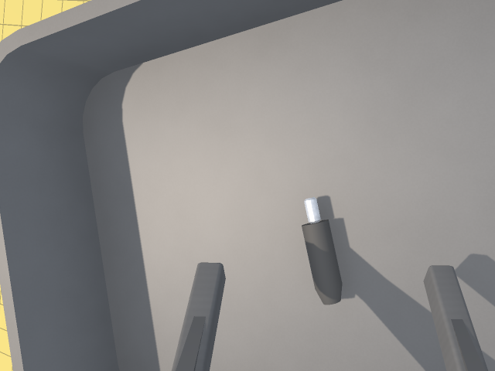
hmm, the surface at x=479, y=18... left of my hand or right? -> right
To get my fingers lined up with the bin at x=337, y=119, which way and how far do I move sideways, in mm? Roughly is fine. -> right by 7 mm
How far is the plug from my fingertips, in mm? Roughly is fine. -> 20 mm
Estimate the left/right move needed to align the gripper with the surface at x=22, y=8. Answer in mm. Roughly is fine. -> left by 179 mm
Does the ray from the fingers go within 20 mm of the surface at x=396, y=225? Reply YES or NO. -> NO
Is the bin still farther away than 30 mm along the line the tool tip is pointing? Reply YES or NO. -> YES
